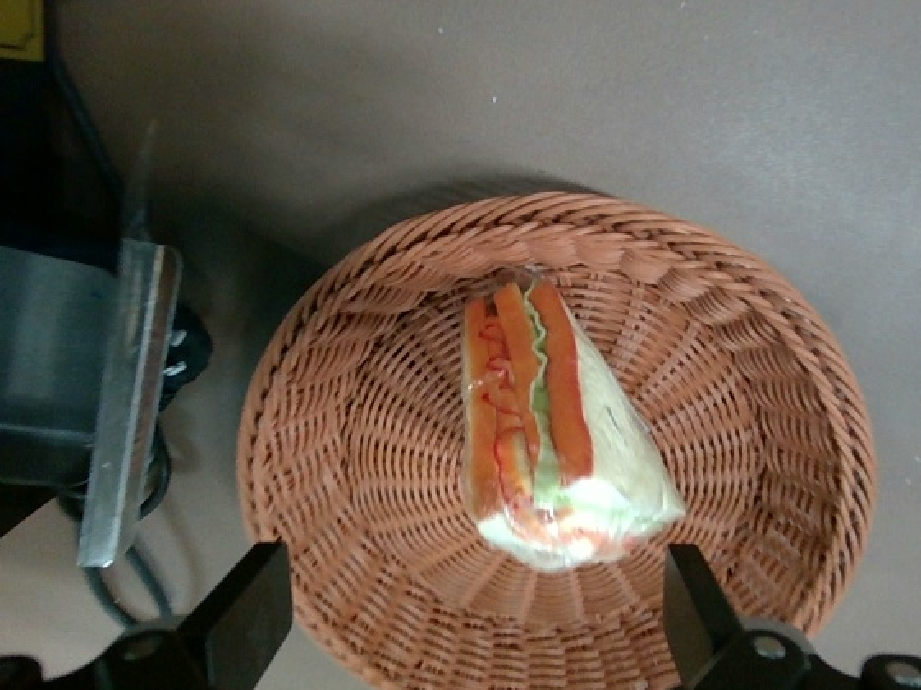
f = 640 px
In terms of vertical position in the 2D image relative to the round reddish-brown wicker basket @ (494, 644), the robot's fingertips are further up.
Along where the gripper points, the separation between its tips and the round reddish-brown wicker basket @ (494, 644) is 18.2 centimeters.
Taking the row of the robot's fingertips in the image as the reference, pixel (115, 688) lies below it.
